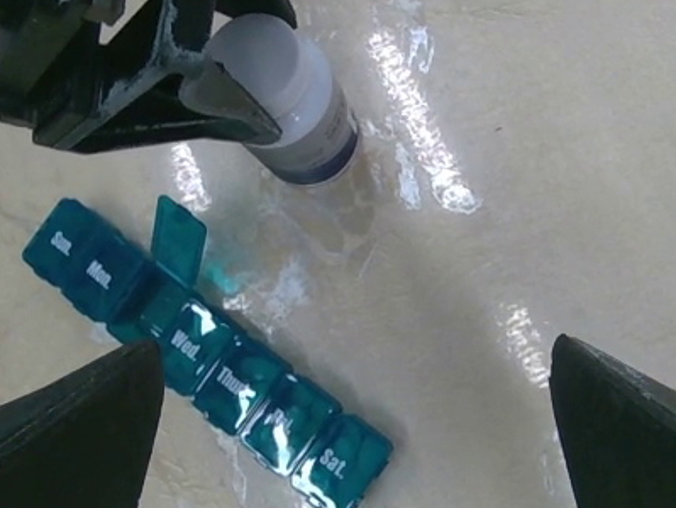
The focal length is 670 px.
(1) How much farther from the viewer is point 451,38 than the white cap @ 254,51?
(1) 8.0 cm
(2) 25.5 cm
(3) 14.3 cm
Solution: 1
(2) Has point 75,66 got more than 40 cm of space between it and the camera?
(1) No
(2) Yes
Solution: 1
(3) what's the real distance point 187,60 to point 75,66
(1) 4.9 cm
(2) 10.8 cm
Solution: 1
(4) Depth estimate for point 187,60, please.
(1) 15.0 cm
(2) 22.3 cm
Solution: 1
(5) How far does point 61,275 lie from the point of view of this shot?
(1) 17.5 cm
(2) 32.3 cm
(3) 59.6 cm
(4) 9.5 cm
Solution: 2
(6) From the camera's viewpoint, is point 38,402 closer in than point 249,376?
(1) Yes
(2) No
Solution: 1
